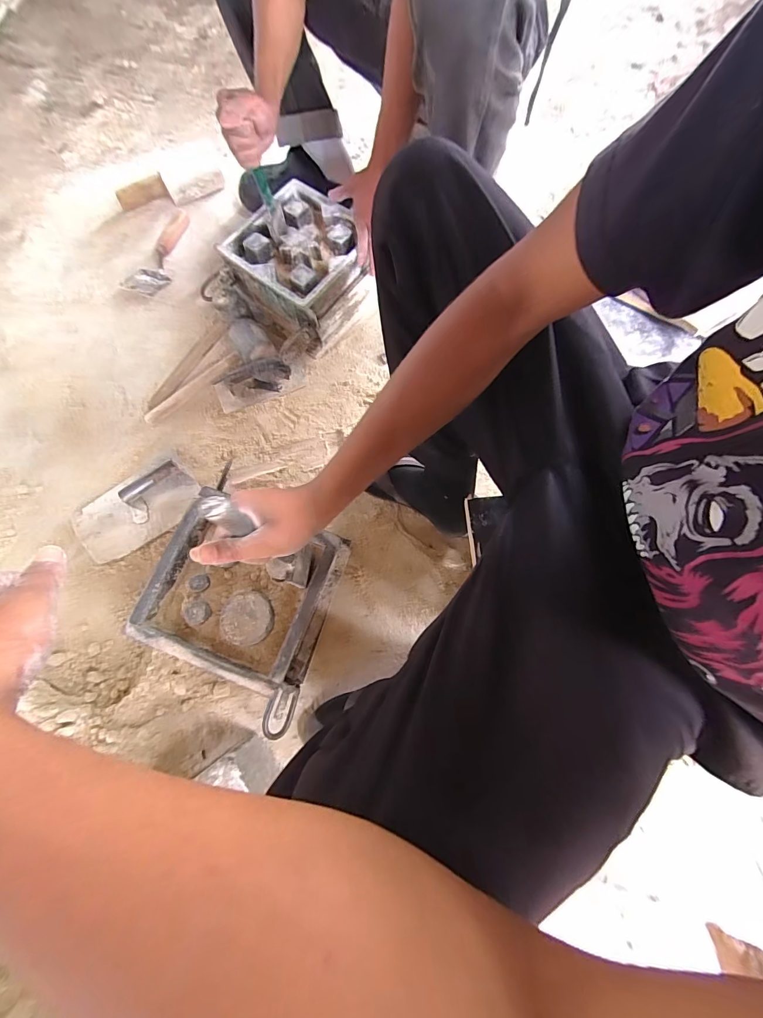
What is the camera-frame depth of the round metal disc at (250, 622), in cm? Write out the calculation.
Edges: (247, 590), (246, 648)
Real size parallel to the image plane: about 8.3 cm
Size in pixels = sqrt((247 - 246)^2 + (648 - 590)^2) = 58 px
Focal length: about 380 px
Distance from the camera = focal length * real size / size in pixels = 380 * 8.3 / 58 = 54.4 cm
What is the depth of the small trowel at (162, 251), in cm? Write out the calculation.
Edges: (186, 212), (128, 291)
Real size parallel to the image plane: about 21.8 cm
Size in pixels = sqrt((186 - 128)^2 + (291 - 212)^2) = 98 px
Distance from the camera = focal length * real size / size in pixels = 380 * 21.8 / 98 = 84.5 cm
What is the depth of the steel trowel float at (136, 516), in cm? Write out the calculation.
Edges: (80, 545), (194, 477)
Real size parallel to the image plane: about 23.7 cm
Size in pixels = sqrt((194 - 80)^2 + (545 - 477)^2) = 133 px
Distance from the camera = focal length * real size / size in pixels = 380 * 23.7 / 133 = 67.7 cm
